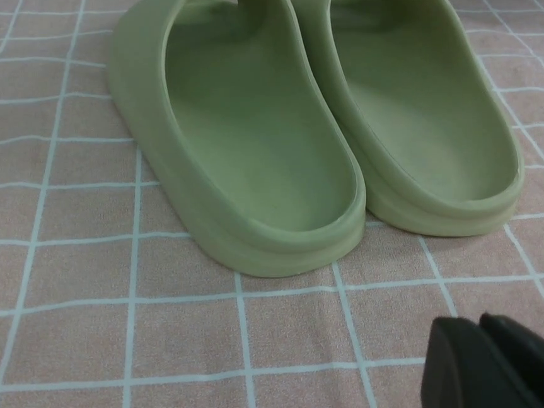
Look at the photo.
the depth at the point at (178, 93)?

35.0 cm

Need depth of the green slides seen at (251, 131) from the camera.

32.2 cm

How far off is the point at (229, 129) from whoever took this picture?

32.5 cm

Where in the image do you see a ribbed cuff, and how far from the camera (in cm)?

I can't tell, because I don't see any ribbed cuff.

